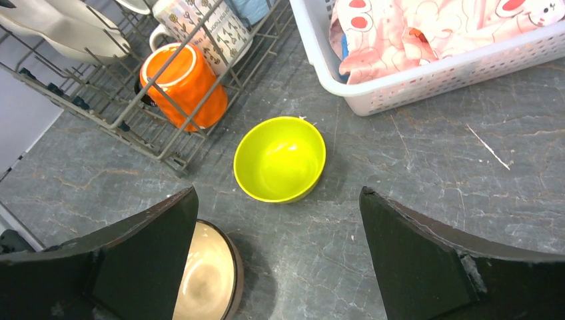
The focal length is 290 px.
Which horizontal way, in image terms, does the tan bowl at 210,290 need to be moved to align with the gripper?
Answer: right
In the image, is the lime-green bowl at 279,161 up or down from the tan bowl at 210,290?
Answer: up
